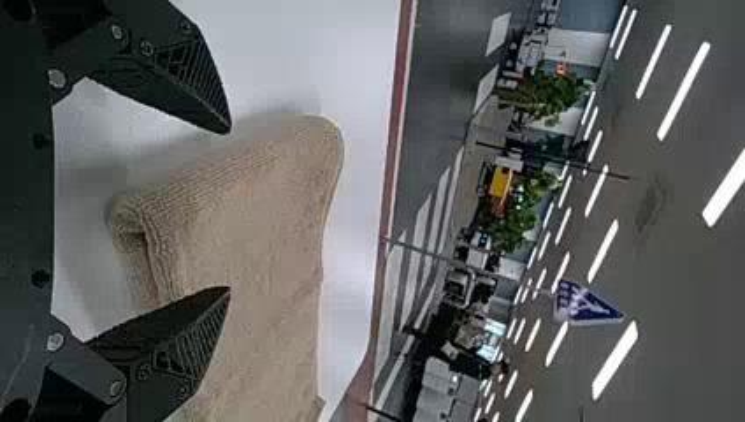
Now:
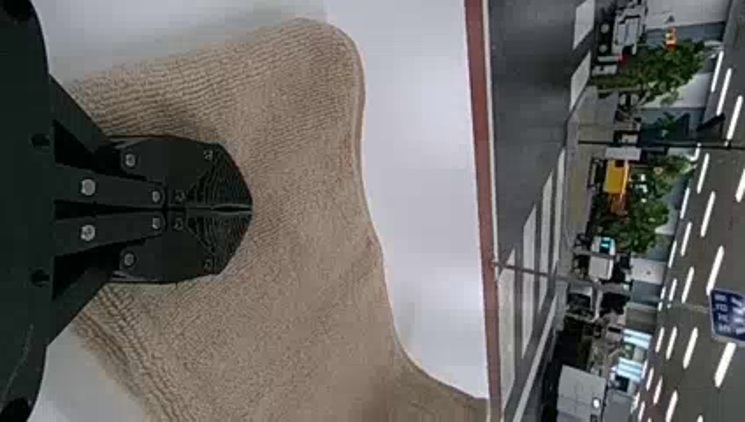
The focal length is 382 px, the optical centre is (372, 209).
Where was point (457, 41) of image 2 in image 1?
out of view
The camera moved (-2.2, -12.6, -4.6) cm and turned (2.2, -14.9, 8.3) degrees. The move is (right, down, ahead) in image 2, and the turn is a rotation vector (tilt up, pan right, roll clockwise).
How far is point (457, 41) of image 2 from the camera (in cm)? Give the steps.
In image 1: out of view, so can't triangulate
Depth by eye ≈ 35.8 cm
